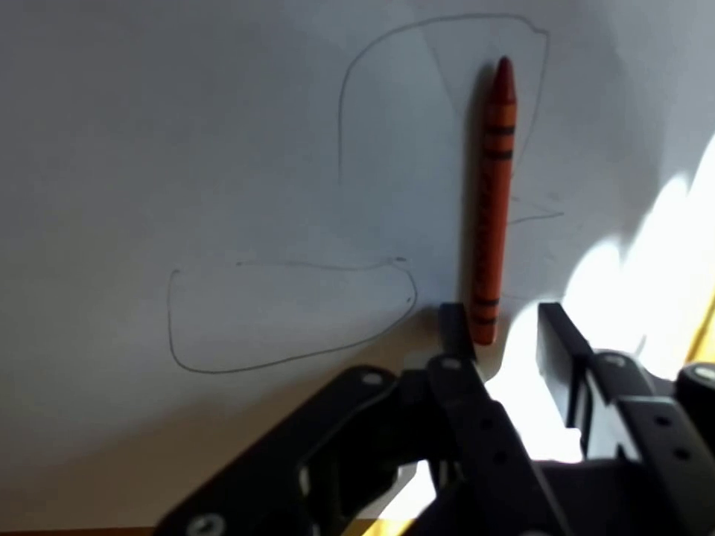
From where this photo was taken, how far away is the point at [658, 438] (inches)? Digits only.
3.5

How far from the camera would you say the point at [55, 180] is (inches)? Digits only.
5.3

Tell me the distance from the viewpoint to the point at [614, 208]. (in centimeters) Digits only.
16.1

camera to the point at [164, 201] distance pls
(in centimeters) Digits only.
14.1

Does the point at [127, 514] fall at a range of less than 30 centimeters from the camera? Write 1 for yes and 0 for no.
1

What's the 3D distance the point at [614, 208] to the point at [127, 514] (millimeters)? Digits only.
180

